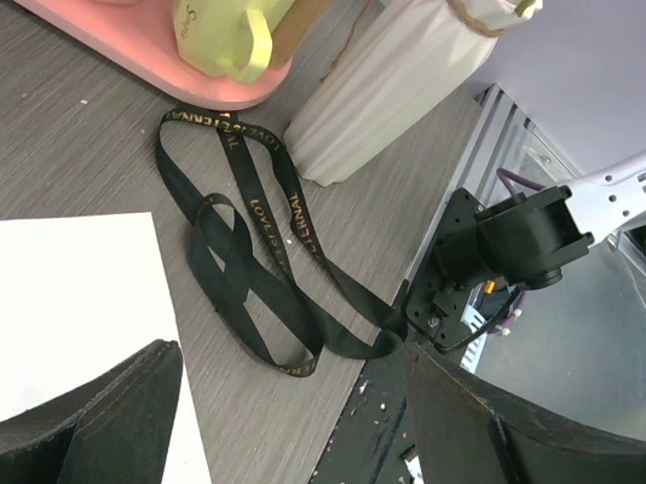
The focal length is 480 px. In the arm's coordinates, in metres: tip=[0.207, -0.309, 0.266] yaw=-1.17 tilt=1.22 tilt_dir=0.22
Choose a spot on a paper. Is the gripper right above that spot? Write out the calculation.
Paper: at (33, 305)
Spot straight below the gripper: (149, 403)
Gap right in the picture ≈ -0.088 m
Gap up in the picture ≈ 0.066 m
Picture right, in the arm's axes = (cos(yaw), sin(yaw)) = (cos(-1.17), sin(-1.17)) = (0.390, -0.921)
Picture up, in the arm's axes = (-sin(yaw), cos(yaw)) = (0.921, 0.390)
Move = gap right × picture right + gap up × picture up = -0.088 × (0.390, -0.921) + 0.066 × (0.921, 0.390) = (0.026, 0.107) m
New position = tip + move = (0.207, -0.309) + (0.026, 0.107) = (0.233, -0.202) m
Distance to move = √(0.026² + 0.107²) = 0.110 m
Lined up (within 0.02 m)? 0.110 ≥ 0.02, so no
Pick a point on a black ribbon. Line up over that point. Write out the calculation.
Black ribbon: at (243, 275)
Spot straight below the gripper: (149, 403)
Gap right in the picture ≈ 0.070 m
Gap up in the picture ≈ 0.113 m
Picture right, in the arm's axes = (cos(yaw), sin(yaw)) = (cos(-1.17), sin(-1.17)) = (0.390, -0.921)
Picture up, in the arm's axes = (-sin(yaw), cos(yaw)) = (0.921, 0.390)
Move = gap right × picture right + gap up × picture up = 0.070 × (0.390, -0.921) + 0.113 × (0.921, 0.390) = (0.131, -0.020) m
New position = tip + move = (0.207, -0.309) + (0.131, -0.020) = (0.338, -0.329) m
Distance to move = √(0.131² + (-0.020)²) = 0.133 m
Lined up to begin with (within 0.02 m)? 0.133 ≥ 0.02, so no
